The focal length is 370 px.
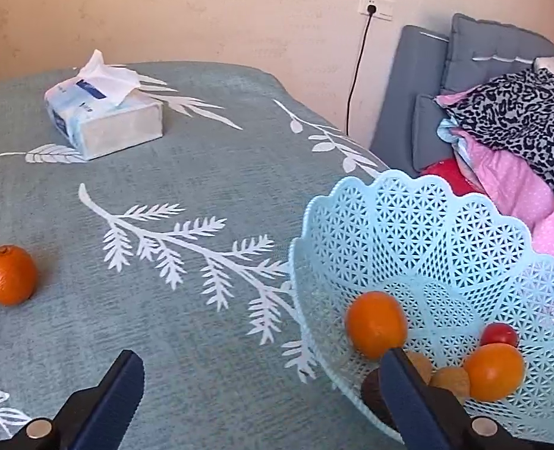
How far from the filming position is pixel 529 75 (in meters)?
1.270

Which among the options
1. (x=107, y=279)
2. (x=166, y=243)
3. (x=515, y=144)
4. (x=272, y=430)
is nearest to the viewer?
(x=272, y=430)

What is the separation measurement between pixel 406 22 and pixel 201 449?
1.657m

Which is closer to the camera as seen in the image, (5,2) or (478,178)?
(5,2)

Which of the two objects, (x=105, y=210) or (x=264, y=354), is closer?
(x=264, y=354)

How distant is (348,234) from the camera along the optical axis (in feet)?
0.821

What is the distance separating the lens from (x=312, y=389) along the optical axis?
0.606ft

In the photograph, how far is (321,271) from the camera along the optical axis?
22.1cm

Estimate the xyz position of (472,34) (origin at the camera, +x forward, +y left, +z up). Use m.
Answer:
(1.208, -0.807, 0.802)

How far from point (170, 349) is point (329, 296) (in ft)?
0.323

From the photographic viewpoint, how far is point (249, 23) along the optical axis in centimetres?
109.1

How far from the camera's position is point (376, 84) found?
1478mm

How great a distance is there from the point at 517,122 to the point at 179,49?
124.9 centimetres

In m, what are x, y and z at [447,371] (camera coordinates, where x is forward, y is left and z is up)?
(0.180, -0.098, -0.081)

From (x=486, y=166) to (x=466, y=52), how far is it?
1.652 ft

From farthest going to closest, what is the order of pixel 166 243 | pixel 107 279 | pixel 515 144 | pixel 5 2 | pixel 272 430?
pixel 515 144
pixel 5 2
pixel 166 243
pixel 107 279
pixel 272 430

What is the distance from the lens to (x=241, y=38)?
1.114 m

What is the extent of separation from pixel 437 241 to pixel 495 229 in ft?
0.169

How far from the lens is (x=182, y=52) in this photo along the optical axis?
105.3cm

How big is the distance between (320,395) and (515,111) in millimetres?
1493

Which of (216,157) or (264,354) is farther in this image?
(216,157)

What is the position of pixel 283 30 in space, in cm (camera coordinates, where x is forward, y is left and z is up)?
(115.9, -2.8, 68.4)

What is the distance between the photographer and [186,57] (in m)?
1.074
